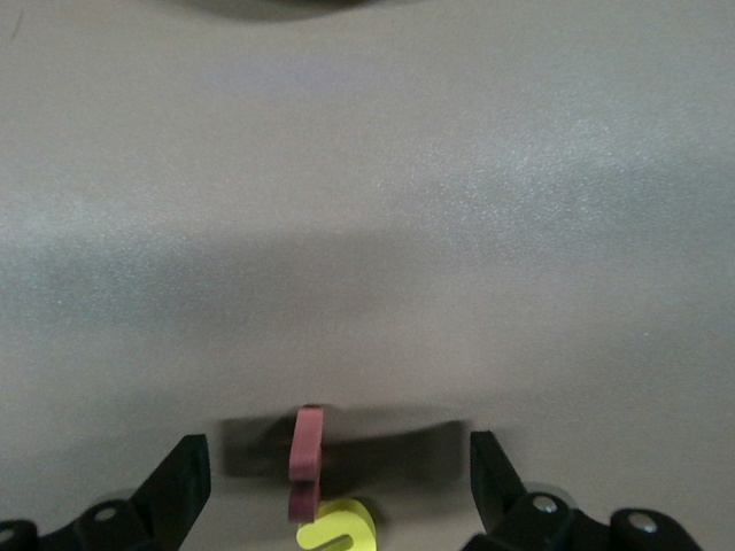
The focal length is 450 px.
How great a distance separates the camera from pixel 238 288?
0.151 m

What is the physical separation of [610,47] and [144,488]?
192mm

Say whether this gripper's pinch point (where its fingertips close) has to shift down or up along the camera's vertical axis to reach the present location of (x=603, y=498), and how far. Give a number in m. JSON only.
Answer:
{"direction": "down", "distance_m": 0.020}

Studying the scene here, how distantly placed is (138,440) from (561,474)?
0.496ft

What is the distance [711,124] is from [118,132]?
0.198 meters

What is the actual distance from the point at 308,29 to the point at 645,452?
187 mm

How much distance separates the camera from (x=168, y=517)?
11.8 cm

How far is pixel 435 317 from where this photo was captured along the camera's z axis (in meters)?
0.153

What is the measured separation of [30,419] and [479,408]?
15.8cm

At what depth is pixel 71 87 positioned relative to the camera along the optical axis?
5.69 inches

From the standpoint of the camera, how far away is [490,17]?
0.470 ft

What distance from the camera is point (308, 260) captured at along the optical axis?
151 millimetres

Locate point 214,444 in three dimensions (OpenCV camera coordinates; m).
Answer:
(-0.055, 0.059, 0.157)

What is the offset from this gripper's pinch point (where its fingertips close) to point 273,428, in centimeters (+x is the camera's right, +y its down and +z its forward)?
(-2.3, -0.6, -0.8)

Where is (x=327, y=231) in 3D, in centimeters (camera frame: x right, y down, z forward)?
(-1.4, -1.5, 15.0)

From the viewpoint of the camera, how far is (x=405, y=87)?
145 mm

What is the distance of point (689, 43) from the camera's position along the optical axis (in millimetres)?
145

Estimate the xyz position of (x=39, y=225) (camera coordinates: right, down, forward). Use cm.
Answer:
(-11.2, -1.8, 14.9)

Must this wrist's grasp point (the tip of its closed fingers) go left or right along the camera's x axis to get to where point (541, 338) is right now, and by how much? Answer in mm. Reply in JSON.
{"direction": "right", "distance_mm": 70}

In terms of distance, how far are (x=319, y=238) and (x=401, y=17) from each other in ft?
0.251

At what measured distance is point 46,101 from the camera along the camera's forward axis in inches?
5.71

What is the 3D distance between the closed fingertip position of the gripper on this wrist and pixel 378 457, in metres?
0.016
